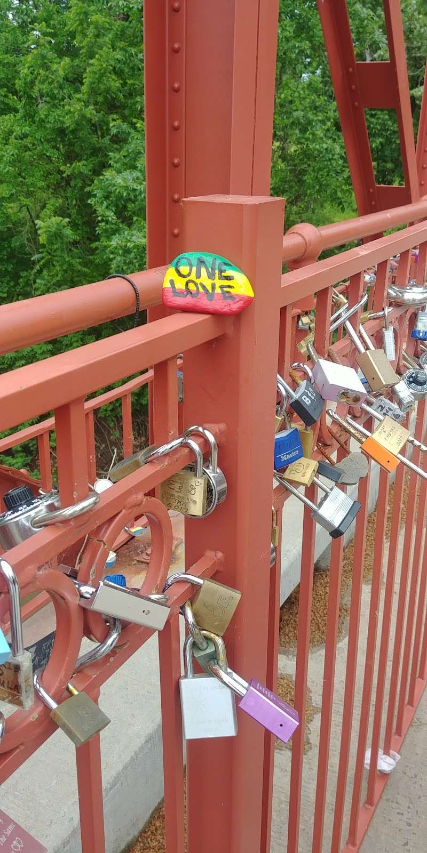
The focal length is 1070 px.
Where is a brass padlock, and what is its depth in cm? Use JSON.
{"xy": [73, 713], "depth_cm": 74.6}
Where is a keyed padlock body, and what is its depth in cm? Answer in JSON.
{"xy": [126, 605], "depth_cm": 76.2}
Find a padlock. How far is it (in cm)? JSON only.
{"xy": [205, 702], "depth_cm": 88.5}
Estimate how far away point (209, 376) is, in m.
0.872
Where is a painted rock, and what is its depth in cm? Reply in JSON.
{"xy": [206, 285], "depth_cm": 82.9}
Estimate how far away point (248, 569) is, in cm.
92.4
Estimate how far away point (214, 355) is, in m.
0.865
